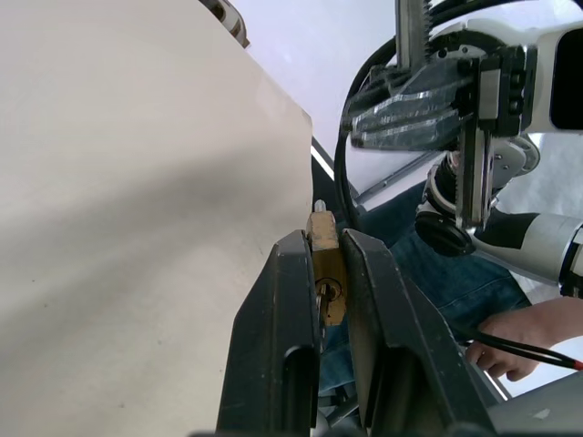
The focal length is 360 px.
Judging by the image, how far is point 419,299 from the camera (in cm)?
6.8

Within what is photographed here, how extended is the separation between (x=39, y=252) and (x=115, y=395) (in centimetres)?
7.7

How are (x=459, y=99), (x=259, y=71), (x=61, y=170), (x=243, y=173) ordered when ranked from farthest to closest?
(x=259, y=71) > (x=243, y=173) > (x=61, y=170) > (x=459, y=99)

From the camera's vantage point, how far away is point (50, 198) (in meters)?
0.19

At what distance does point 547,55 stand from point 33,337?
0.26m

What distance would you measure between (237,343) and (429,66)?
118mm

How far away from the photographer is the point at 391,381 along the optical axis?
0.207ft

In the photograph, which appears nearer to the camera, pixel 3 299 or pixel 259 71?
pixel 3 299

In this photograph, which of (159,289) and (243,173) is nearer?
(159,289)

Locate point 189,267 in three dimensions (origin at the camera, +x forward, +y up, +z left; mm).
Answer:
(234, -31, 66)

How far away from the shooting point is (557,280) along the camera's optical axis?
303 mm

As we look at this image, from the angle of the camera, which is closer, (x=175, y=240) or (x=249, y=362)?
(x=249, y=362)

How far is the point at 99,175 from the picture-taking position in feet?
0.72

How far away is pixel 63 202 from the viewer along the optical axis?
7.59 inches

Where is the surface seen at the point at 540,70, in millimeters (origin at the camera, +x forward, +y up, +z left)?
(159, 67, -112)

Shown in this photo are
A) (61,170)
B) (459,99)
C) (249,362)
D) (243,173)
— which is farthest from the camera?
(243,173)

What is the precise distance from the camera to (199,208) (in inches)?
10.62

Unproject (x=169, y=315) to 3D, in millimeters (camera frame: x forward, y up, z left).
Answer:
(204, -55, 69)

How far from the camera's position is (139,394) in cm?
16.9

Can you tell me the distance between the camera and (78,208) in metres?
0.20

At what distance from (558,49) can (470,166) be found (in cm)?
6.2

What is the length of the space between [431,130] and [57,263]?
180 millimetres

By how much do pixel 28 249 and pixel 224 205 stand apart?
0.15 m
